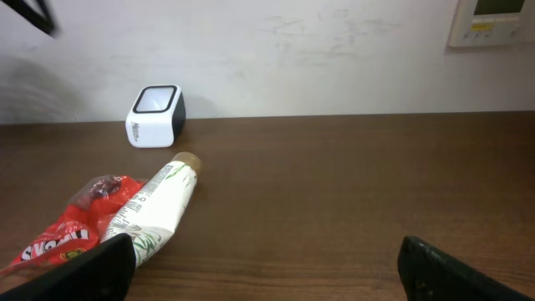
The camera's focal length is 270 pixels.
Input: The gripper must shift which way to line up with the tube, left or right? Tell me briefly.
Output: I'd say left.
Input: What is the depth gap between the gripper fingertips and the tube, along the approach direction only? In m, please. Tell me briefly.
Output: Roughly 0.166 m ahead of the tips.
